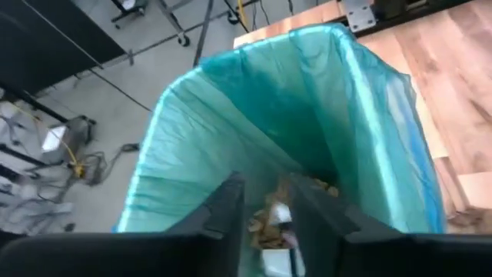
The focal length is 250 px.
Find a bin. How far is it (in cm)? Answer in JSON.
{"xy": [294, 105], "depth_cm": 25.2}
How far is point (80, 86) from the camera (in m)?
3.23
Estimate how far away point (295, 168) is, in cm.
37.5
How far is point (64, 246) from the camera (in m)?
0.03
